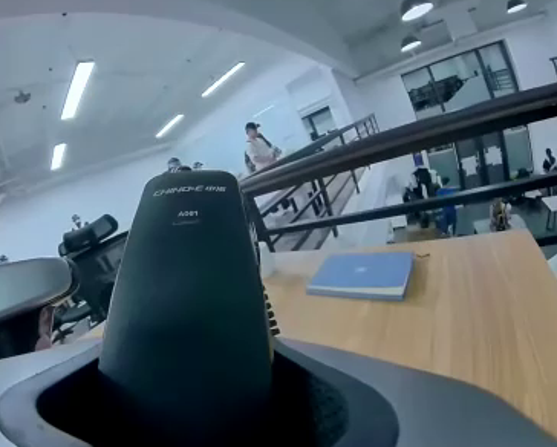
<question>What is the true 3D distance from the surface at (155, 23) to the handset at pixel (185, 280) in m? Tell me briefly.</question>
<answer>That's roughly 4.065 meters.</answer>
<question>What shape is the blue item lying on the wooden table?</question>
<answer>Flat and rectangular</answer>
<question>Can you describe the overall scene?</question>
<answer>A dark handset-like object with printed lettering stands close to the camera, beside a wooden table with a flat blue item on it. Behind it is a large white-walled indoor space with dark railings and ceiling lights. A person in a light top stands by the railing, and more people can be seen in the background.</answer>
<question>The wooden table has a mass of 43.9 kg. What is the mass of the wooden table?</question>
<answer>The wooden table has a mass of 43.9 kg.</answer>
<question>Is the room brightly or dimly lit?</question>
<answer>Brightly lit</answer>
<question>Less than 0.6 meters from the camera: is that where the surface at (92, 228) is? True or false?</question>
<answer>false</answer>
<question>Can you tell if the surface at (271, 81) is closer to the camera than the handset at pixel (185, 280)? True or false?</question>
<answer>false</answer>
